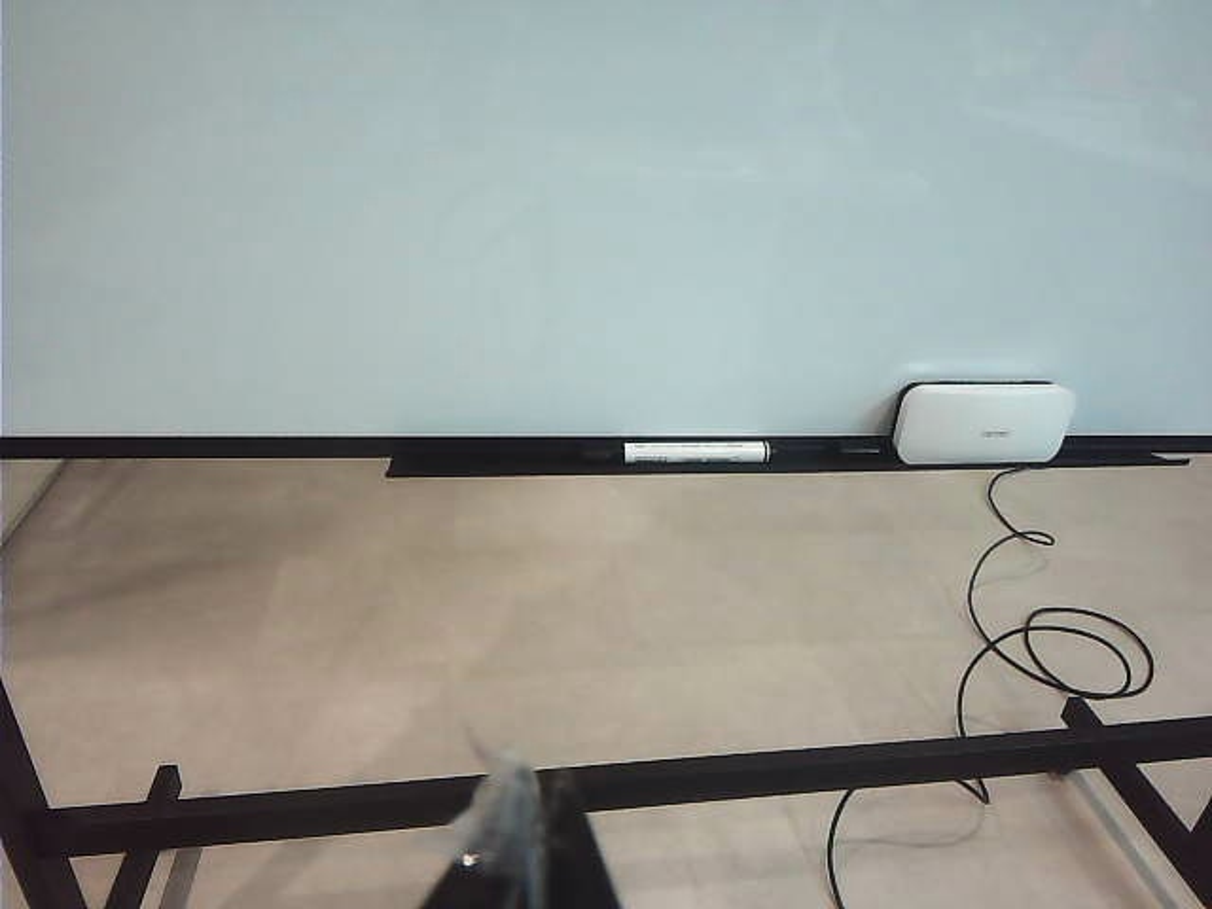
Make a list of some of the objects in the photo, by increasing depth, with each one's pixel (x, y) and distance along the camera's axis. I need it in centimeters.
whiteboard: [222, 216]; 51.9 cm
black metal frame: [409, 455]; 60.5 cm
white marker: [658, 451]; 62.6 cm
white plastic box: [936, 423]; 62.8 cm
black metal frame: [40, 839]; 75.1 cm

